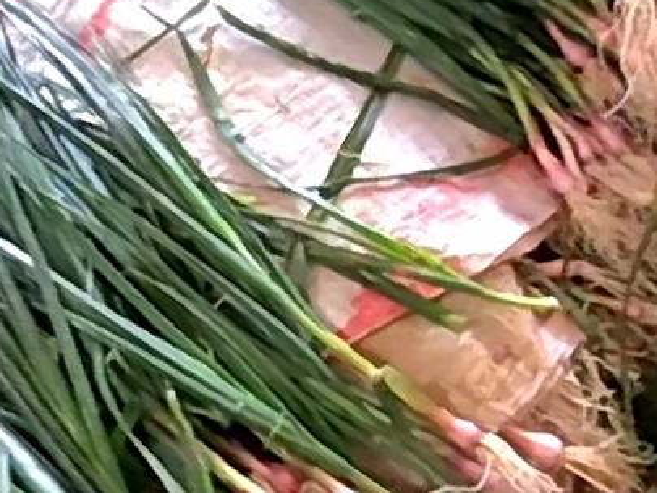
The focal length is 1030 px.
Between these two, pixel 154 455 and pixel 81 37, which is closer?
pixel 154 455

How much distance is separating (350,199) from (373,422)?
0.125 m

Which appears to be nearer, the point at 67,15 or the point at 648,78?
the point at 648,78

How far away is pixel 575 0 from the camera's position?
0.622 metres

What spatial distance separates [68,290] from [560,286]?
0.926ft

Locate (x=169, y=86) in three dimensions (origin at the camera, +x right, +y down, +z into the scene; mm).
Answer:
(-98, -98, 620)

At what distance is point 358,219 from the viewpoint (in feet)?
1.855

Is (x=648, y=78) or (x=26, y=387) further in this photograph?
(x=648, y=78)

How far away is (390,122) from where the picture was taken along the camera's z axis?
2.013 ft

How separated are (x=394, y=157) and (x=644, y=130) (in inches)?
6.31

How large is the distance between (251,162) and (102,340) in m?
0.146

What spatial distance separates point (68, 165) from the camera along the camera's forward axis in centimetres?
55.6

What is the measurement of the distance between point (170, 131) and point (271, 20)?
0.112m

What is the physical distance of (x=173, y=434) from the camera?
1.622ft

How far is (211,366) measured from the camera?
0.513 meters

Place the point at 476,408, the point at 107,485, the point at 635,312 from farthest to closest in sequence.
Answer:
the point at 635,312, the point at 476,408, the point at 107,485

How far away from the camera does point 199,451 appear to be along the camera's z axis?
0.494 m

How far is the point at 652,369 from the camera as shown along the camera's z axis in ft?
2.062

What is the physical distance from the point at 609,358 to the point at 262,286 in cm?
19.9

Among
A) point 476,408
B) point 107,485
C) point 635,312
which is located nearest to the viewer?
point 107,485

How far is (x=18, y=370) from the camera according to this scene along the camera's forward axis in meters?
0.505

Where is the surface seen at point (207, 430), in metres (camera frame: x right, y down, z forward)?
(-0.058, 0.088, 0.507)

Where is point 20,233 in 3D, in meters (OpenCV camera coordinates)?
(-0.157, -0.007, 0.522)
